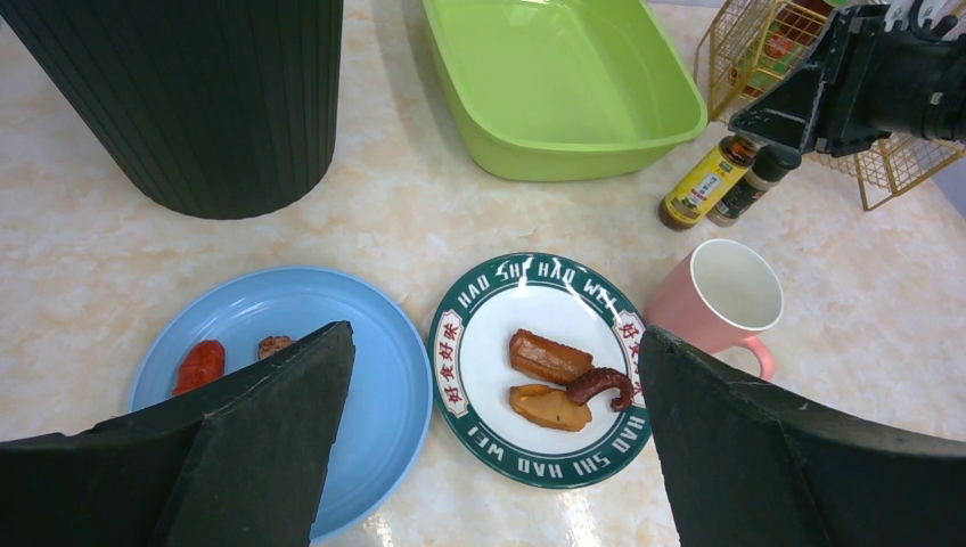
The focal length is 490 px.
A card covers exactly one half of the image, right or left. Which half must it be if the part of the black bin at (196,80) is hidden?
Left.
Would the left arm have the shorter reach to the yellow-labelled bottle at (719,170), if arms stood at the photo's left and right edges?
No.
